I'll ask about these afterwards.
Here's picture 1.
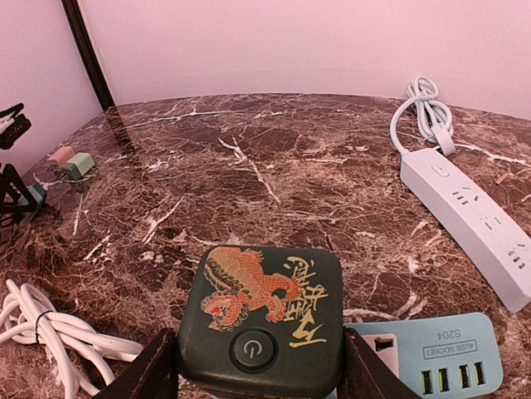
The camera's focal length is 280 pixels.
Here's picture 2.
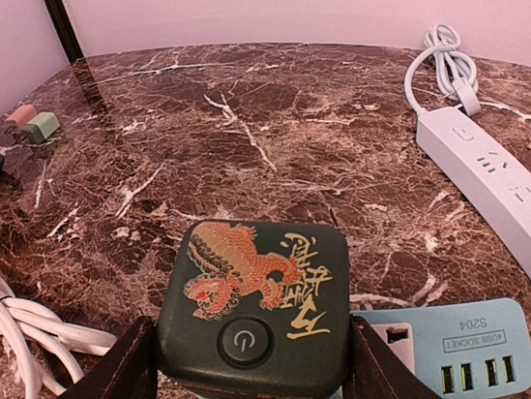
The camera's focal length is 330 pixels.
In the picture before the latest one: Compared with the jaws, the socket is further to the right in the image.
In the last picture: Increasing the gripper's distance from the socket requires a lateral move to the left.
